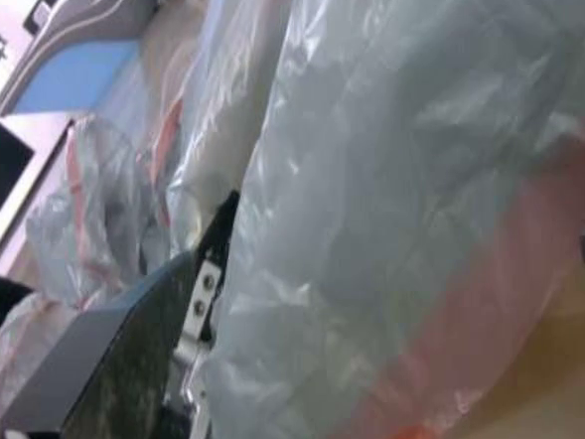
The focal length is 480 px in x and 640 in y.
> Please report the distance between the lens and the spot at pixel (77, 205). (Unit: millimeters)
Estimated at 1075 mm.
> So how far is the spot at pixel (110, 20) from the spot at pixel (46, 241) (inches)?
The distance is about 213.1 in.
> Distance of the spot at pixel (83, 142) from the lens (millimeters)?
Depth: 1108 mm.
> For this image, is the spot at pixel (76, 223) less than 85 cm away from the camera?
nope
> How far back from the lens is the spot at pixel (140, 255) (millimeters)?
Looks like 1073 mm.
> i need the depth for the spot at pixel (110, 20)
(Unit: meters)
Somewhere near 5.978 m.
